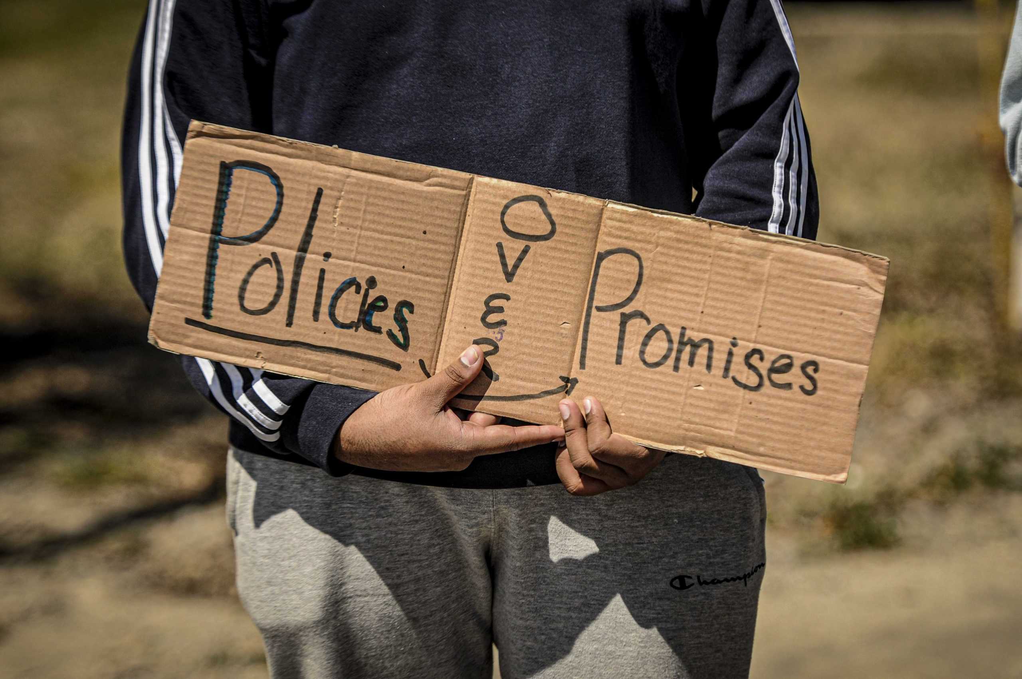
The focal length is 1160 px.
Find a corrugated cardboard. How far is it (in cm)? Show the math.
Position in the image: (517, 300)
Edges: (170, 229), (865, 367)
Size in the image = sqrt((865 - 170)**2 + (367 - 229)**2) = 709 px
Actual size ~ 55.0 cm
Distance from the camera = focal length * actual size / size in the image = 1160 * 55.0 / 709 = 90.0 cm
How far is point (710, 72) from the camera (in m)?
0.99
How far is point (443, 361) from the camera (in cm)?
91.4
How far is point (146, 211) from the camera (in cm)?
96.7
